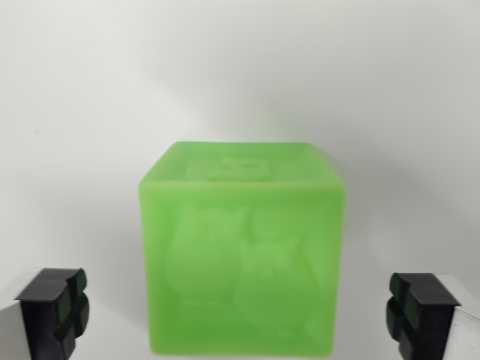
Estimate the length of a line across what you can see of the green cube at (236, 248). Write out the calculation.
Real size: about 5.1 cm
Edge pixels: (145, 248), (340, 250)
Size in pixels = sqrt((340 - 145)^2 + (250 - 248)^2) = 195 px
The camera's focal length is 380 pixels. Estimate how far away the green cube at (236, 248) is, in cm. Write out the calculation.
Depth = focal length * real size / size in pixels = 380 * 5.1 / 195 = 9.9 cm
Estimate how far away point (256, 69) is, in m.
0.137
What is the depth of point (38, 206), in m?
0.152
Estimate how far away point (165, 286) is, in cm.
10.2
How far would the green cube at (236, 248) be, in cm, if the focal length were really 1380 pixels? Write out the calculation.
Depth = focal length * real size / size in pixels = 1380 * 5.1 / 195 = 36.1 cm
